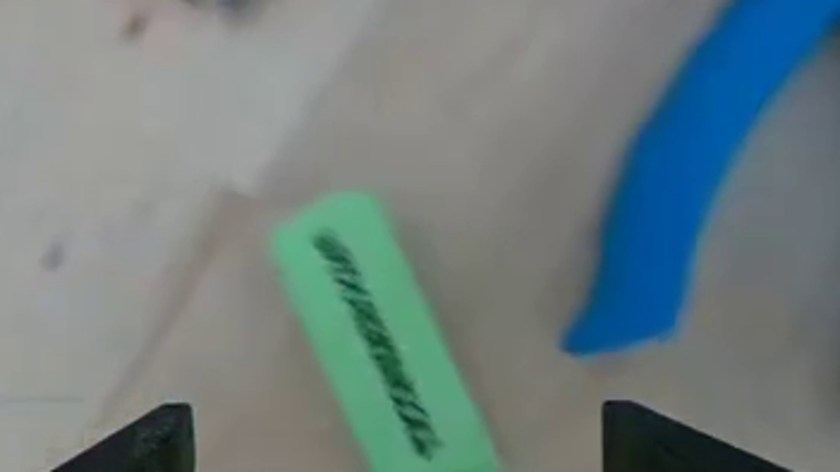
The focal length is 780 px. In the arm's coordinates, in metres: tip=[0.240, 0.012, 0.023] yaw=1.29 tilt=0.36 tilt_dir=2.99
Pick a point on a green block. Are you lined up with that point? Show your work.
Green block: at (372, 353)
Where the gripper would land: (384, 402)
Error right in the image ≈ -0.003 m
Error up in the image ≈ 0.010 m
Image right, in the arm's axes = (cos(yaw), sin(yaw)) = (cos(1.29), sin(1.29)) = (0.277, 0.961)
Image up, in the arm's axes = (-sin(yaw), cos(yaw)) = (-0.961, 0.277)
Move = error right * image right + error up * image up = -0.003 * (0.277, 0.961) + 0.010 * (-0.961, 0.277) = (-0.010, 0.000) m
Target = tip + move = (0.240, 0.012) + (-0.010, 0.000) = (0.230, 0.012) m
Distance to move = sqrt((-0.010)^2 + 0.000^2) = 0.010 m
Lined up (within 0.02 m)? 0.010 < 0.02, so yes
